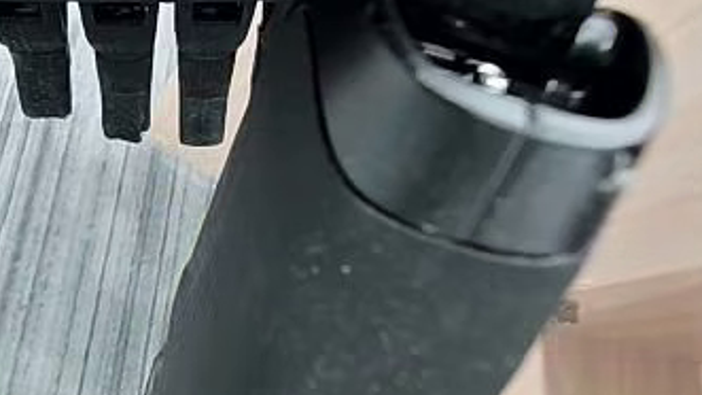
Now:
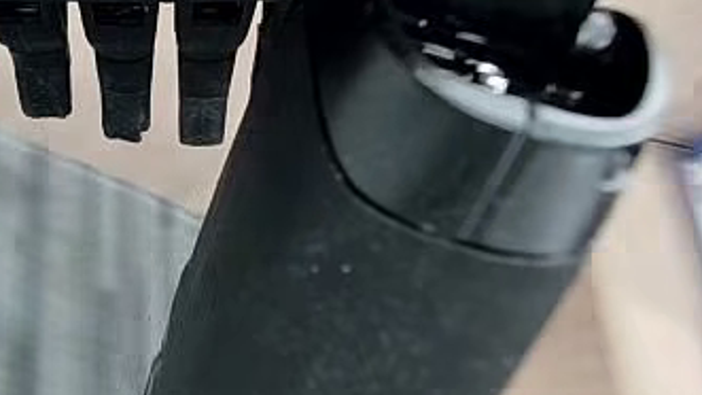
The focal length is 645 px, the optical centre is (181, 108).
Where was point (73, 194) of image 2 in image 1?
hidden
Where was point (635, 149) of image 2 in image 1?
on the gripper
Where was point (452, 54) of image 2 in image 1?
on the gripper
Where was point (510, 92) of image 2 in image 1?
on the gripper
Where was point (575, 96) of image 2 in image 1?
on the gripper
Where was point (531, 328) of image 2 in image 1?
on the gripper
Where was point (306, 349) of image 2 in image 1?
on the gripper
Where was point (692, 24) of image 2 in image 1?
out of view
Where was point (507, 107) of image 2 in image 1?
on the gripper
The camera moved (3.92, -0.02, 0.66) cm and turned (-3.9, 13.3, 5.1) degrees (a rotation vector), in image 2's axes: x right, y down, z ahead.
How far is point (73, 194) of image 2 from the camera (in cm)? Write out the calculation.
Match in image 1: hidden, so can't triangulate
Estimated depth ≈ 74.3 cm
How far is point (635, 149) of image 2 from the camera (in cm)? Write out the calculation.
Match in image 1: it moves with the camera, so can't triangulate
Estimated depth ≈ 5.3 cm
